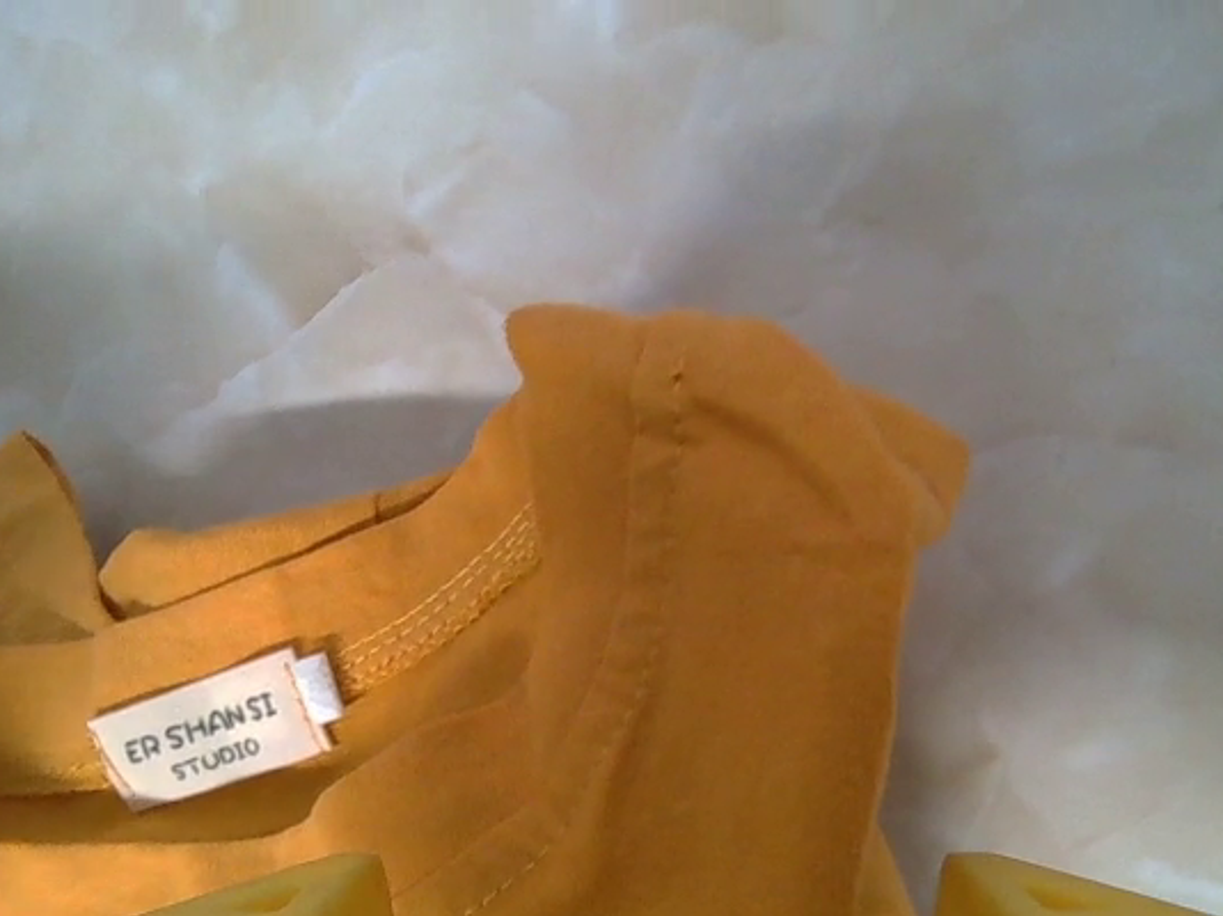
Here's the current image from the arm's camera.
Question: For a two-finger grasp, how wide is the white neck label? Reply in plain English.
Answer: Maybe 0.7 in.

